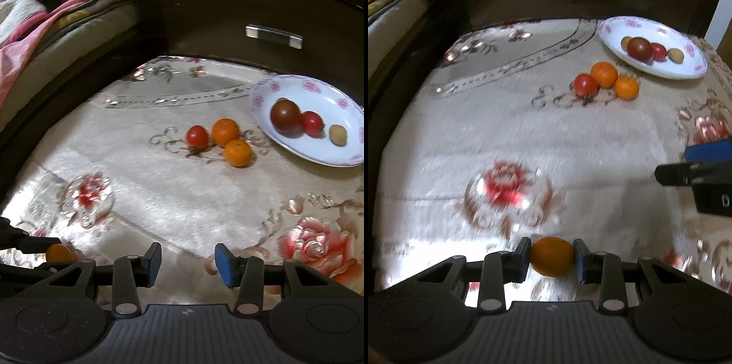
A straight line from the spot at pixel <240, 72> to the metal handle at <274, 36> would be 9.6 centimetres long.
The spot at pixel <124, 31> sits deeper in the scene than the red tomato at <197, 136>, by 11.8 centimetres.
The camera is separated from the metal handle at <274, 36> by 24.2 centimetres.
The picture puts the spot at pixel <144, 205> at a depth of 22.2 centimetres.
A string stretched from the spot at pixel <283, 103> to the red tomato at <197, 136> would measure 11.3 centimetres.
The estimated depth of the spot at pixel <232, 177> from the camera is 22.3 centimetres.
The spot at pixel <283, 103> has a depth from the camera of 21.4 centimetres.
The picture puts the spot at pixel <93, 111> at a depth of 32.3 centimetres.
